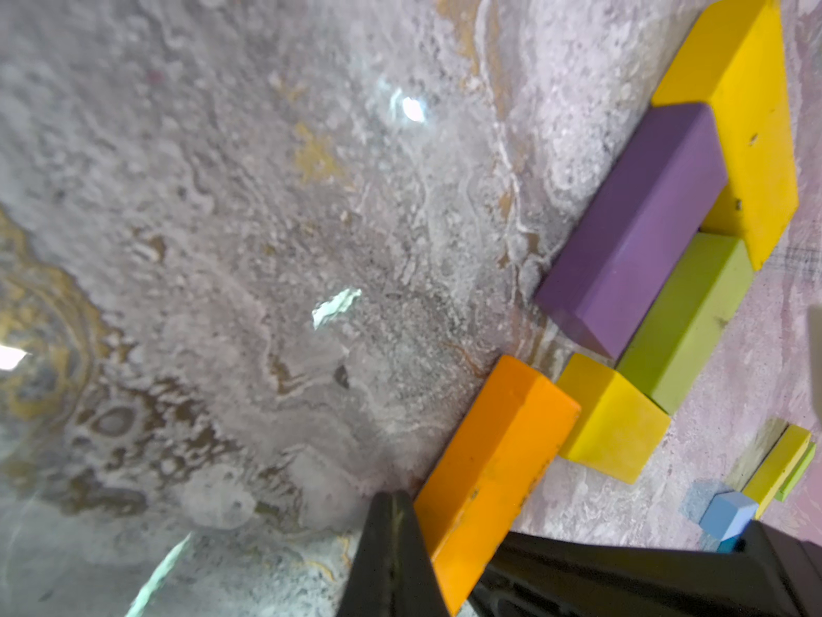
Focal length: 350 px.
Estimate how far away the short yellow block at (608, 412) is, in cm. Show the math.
Physical size ≈ 2.9 cm
Edges: (579, 463), (627, 380)
Apparent size = √((627 − 579)² + (463 − 380)²) = 96 px
Distance from the camera = focal length × physical size / apparent size = 350 × 2.9 / 96 = 10.6 cm
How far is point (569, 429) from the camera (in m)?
0.100
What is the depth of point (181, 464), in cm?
6.6
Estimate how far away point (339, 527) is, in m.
0.091
